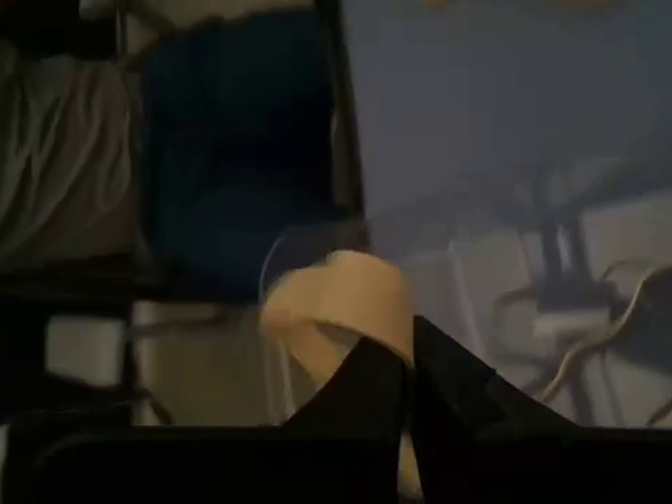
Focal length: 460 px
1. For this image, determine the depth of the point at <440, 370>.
75 millimeters.
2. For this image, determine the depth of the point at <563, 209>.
249 millimeters.
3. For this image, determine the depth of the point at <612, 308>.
229 millimeters.
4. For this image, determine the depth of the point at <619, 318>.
227 millimeters.
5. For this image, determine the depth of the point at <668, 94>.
221 millimeters.
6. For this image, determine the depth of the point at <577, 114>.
248 millimeters.
